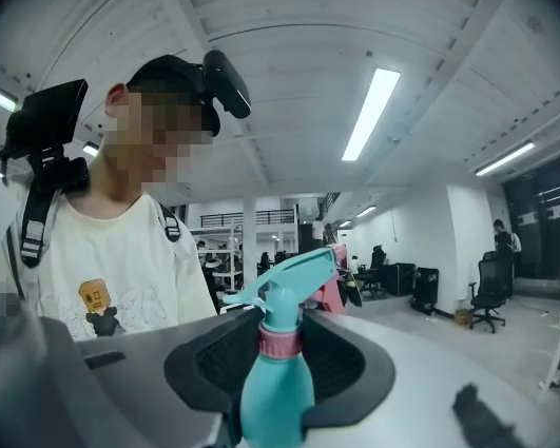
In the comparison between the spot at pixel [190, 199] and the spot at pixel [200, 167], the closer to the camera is the spot at pixel [200, 167].
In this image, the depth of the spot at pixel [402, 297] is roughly 2.69m.
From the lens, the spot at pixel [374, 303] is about 2.76m away.
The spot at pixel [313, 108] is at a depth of 1.57m.
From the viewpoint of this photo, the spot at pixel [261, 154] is 2.46m away.
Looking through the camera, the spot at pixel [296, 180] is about 3.43m away.
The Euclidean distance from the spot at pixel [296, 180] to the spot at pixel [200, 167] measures 1.95m.
